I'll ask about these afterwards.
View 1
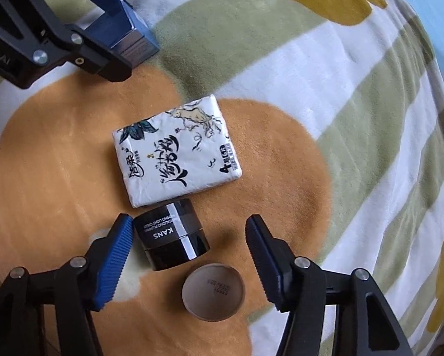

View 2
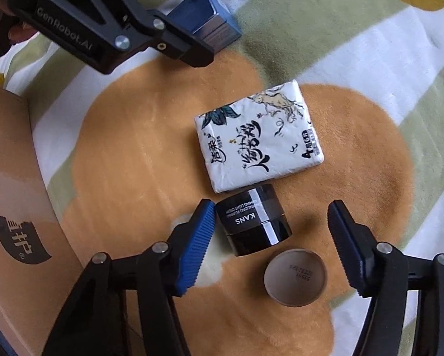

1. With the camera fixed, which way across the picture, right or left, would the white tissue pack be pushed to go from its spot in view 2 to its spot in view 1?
Left
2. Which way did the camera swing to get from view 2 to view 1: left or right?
Right
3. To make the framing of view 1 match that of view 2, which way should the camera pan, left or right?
Left
